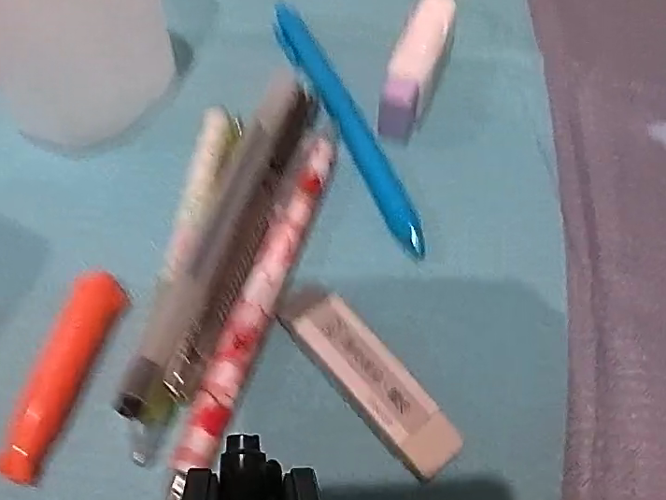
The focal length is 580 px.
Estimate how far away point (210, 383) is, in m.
0.154
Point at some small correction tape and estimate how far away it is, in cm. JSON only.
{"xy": [418, 64], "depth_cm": 18.4}
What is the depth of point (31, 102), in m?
0.187
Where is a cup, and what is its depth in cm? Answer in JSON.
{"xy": [58, 27], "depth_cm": 15.6}
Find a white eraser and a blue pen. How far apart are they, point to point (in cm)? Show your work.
White eraser: pixel (371, 387), depth ≈ 14.9 cm
Blue pen: pixel (352, 139), depth ≈ 18.9 cm
Offset in the image plane ≈ 8.1 cm
Depth offset = 18.9 − 14.9 = 4.0 cm
Distance = √(offset in the image plane² + depth offset²) = √(8.1² + 4.0²) = 9.0 cm
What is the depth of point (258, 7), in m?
0.242
